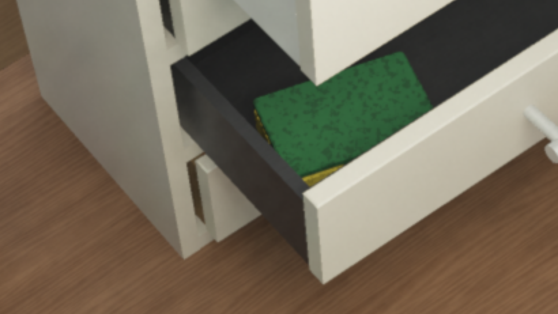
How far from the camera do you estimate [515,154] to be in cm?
105.0

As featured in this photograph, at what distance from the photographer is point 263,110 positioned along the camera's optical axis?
104.8 cm

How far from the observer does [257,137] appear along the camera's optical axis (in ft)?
3.270

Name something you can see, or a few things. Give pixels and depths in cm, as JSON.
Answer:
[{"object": "sponge", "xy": [340, 114], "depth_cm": 104.3}]

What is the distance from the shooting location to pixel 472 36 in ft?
3.624

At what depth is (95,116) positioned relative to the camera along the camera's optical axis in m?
1.143

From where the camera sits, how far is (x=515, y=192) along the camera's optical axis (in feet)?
3.822

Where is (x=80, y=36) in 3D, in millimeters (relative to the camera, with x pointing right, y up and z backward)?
(-114, 70, -1076)

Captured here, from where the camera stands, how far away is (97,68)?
3.555 ft

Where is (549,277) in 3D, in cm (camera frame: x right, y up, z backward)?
(16.0, -7.2, -112.7)

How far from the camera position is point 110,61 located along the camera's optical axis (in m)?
1.053
